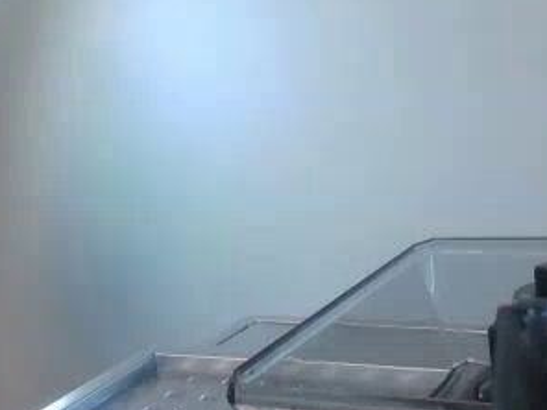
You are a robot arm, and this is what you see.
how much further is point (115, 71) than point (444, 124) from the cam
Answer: 19 centimeters.
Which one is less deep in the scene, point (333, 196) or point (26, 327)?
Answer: Point (333, 196).
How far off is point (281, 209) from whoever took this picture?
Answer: 131 centimeters.
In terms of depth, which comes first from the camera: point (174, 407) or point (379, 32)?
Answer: Point (174, 407).
